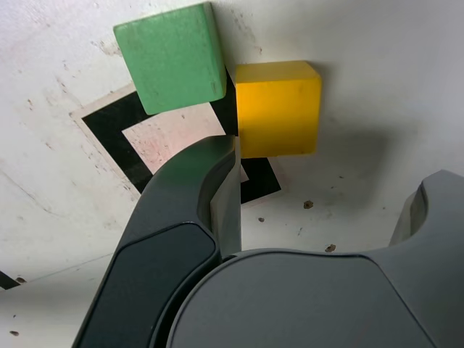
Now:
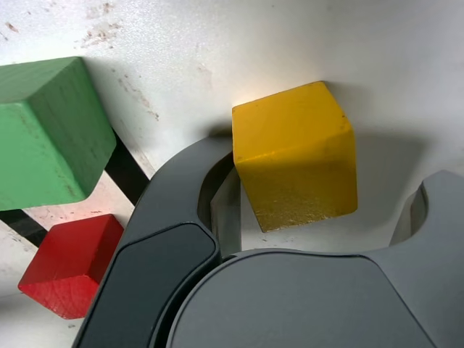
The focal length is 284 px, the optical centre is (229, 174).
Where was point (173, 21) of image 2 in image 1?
out of view
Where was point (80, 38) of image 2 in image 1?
out of view
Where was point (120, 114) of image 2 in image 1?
[232, 50]
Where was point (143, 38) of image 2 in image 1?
out of view
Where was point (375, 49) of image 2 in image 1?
out of view
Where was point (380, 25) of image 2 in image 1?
out of view
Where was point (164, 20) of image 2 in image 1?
out of view
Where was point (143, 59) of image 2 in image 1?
out of view
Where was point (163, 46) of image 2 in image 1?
out of view
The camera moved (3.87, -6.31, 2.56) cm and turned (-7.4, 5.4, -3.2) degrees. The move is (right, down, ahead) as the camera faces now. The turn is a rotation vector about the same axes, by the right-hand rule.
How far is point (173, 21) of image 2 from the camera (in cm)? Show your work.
Match in image 1: out of view, so can't triangulate
Depth ≈ 9.8 cm
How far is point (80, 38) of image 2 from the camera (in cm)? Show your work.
Match in image 1: out of view, so can't triangulate
Depth ≈ 10.1 cm
